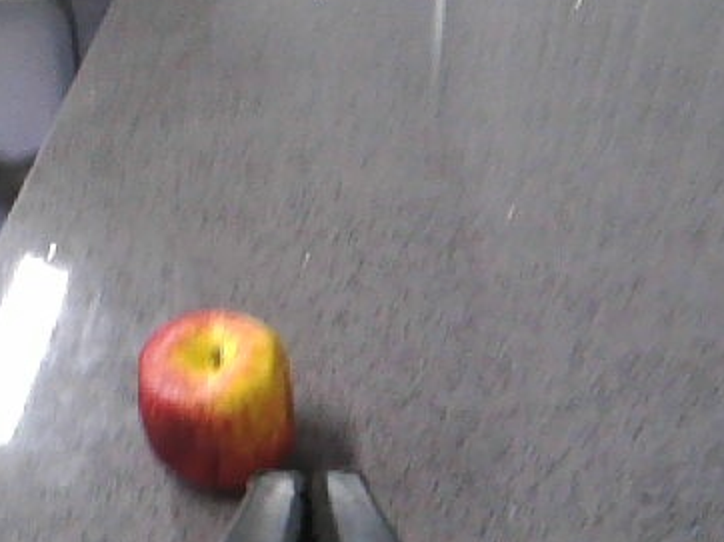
Quick one: depth of the spot at (701, 483)? A rough figure will do. Don't use digits.

forty-six centimetres

Is the spot at (401, 311) set back farther from the camera than the spot at (205, 469)? (yes/no)

yes

What depth does the camera see the spot at (201, 251) at? A rough figure will do. Don't use digits.

fifty-eight centimetres

What is the distance between the camera and the apple @ (215, 399)? A rough figure will do. Don't use digits.

forty centimetres

As seen in the photo, which lies farther from the camera: the spot at (365, 239) or the spot at (185, 477)?

the spot at (365, 239)

What depth would a depth sensor at the camera report for the spot at (153, 509)? A rough figure will do. Don't use digits.

forty-two centimetres

